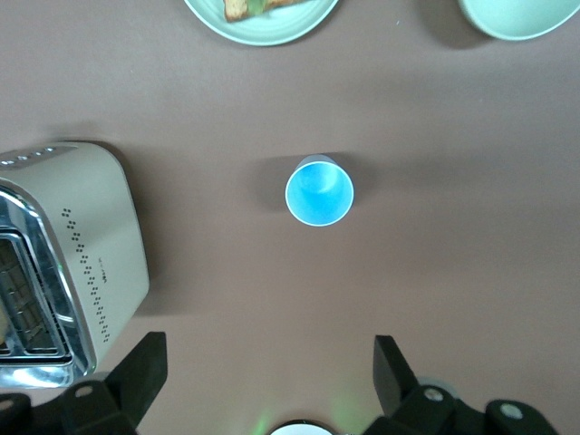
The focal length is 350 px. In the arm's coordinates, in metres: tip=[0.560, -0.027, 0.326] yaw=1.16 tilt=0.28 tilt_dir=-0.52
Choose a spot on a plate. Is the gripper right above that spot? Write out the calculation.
Plate: at (283, 24)
Going straight down, the gripper lands at: (290, 192)
Error right in the picture ≈ -0.006 m
Error up in the picture ≈ 0.182 m
Picture right, in the arm's axes = (cos(yaw), sin(yaw)) = (cos(1.16), sin(1.16)) = (0.399, 0.917)
Picture up, in the arm's axes = (-sin(yaw), cos(yaw)) = (-0.917, 0.399)
Move = error right · picture right + error up · picture up = -0.006 · (0.399, 0.917) + 0.182 · (-0.917, 0.399) = (-0.169, 0.067) m
Goal = tip + move = (0.560, -0.027) + (-0.169, 0.067) = (0.391, 0.040) m
Distance to move = √((-0.169)² + 0.067²) = 0.182 m
Lined up (within 0.02 m)? 0.182 ≥ 0.02, so no
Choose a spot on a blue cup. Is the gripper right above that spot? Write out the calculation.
Blue cup: at (319, 188)
Going straight down, the gripper lands at: (290, 192)
Error right in the picture ≈ 0.037 m
Error up in the picture ≈ -0.014 m
Picture right, in the arm's axes = (cos(yaw), sin(yaw)) = (cos(1.16), sin(1.16)) = (0.399, 0.917)
Picture up, in the arm's axes = (-sin(yaw), cos(yaw)) = (-0.917, 0.399)
Move = error right · picture right + error up · picture up = 0.037 · (0.399, 0.917) + (-0.014) · (-0.917, 0.399) = (0.028, 0.028) m
Goal = tip + move = (0.560, -0.027) + (0.028, 0.028) = (0.588, 0.001) m
Distance to move = √(0.028² + 0.028²) = 0.040 m
Lined up (within 0.02 m)? 0.040 ≥ 0.02, so no
